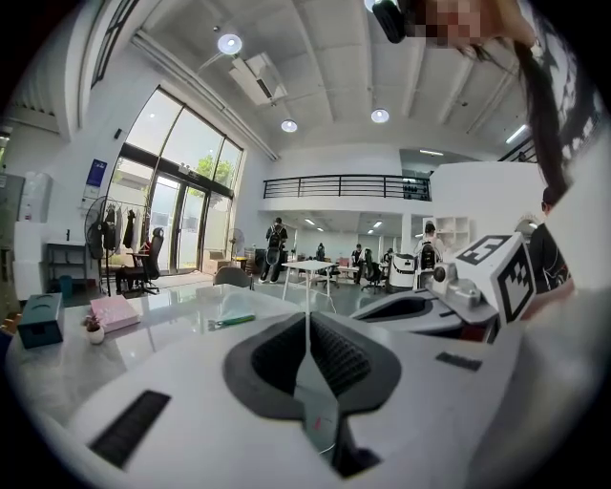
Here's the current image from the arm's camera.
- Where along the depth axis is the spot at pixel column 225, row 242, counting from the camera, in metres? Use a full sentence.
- Along the camera's viewing axis, the spot at pixel column 225, row 242 is 4.377m out.
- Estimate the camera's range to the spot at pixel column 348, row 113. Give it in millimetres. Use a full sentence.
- Along the camera's viewing axis, the spot at pixel column 348, row 113 is 4087mm out.
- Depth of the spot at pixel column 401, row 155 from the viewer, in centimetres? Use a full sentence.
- The range from the camera to the spot at pixel column 401, row 155 is 441.7cm.
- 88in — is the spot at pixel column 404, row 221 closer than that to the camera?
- No.
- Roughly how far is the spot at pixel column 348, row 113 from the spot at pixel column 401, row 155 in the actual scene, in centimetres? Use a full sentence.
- The spot at pixel column 348, row 113 and the spot at pixel column 401, row 155 sit about 252.6cm from each other.
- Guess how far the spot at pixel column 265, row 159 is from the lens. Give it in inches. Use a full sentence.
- Relative to the camera, the spot at pixel column 265, row 159 sits at a depth of 213.9in.
